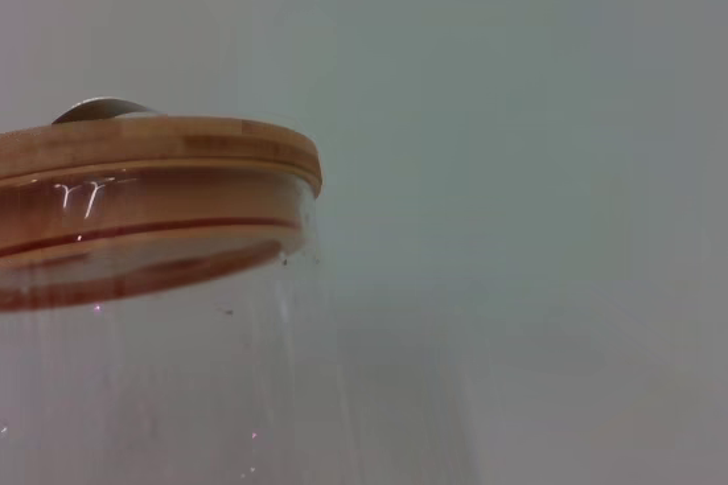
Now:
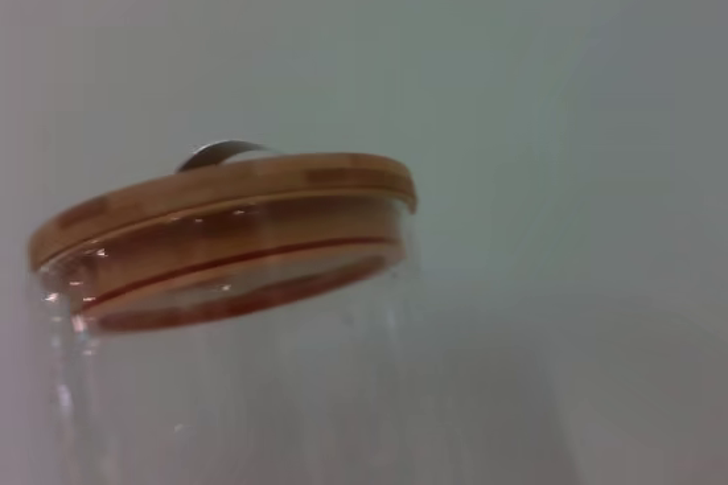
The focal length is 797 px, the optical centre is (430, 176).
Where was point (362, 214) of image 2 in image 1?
[254, 191]
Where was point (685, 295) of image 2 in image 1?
[605, 295]
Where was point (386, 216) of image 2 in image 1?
[284, 195]
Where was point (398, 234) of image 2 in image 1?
[297, 217]
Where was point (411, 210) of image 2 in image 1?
[315, 192]
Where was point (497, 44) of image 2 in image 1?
[424, 22]
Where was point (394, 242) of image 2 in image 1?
[292, 226]
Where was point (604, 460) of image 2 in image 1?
[513, 467]
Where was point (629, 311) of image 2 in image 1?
[547, 310]
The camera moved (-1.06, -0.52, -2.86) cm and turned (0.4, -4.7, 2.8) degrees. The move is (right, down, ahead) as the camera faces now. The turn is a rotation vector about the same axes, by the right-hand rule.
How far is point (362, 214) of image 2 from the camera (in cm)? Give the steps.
Match in image 1: (254, 191)
Lens distortion: small
With the camera's turn undone = (254, 191) rotated by (-0.4, 4.7, -2.8) degrees = (323, 203)
Shift in x = 323 - 362 = -39 px
Pixels from centre = 323 - 430 = -107 px
Depth = (focal length * move right - pixels from centre * move ahead) / shift = (797 * (-1.06) - (-107) * (-2.86)) / (-39) = (-844.82 - 306.02) / (-39) = -1150.84 / (-39) = 29.5 cm
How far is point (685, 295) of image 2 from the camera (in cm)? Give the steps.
Match in image 1: (605, 295)
Lens distortion: small
With the camera's turn undone = (605, 295) rotated by (-0.4, 4.7, -2.8) degrees = (681, 293)
Shift in x = 681 - 685 = -4 px, too small to triangulate
Depth by eye ~ 41.6 cm
